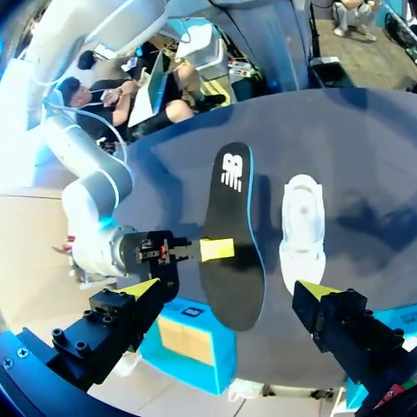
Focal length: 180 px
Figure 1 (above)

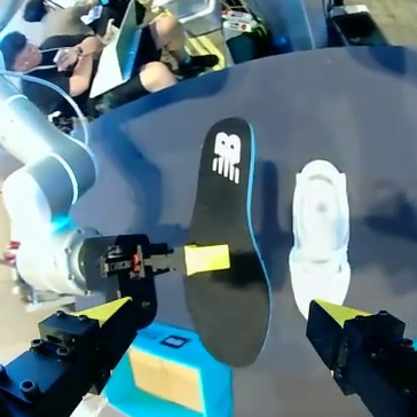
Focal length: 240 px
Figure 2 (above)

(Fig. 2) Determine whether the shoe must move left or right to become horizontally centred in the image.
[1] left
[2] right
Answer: 1
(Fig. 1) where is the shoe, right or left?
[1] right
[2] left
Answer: 1
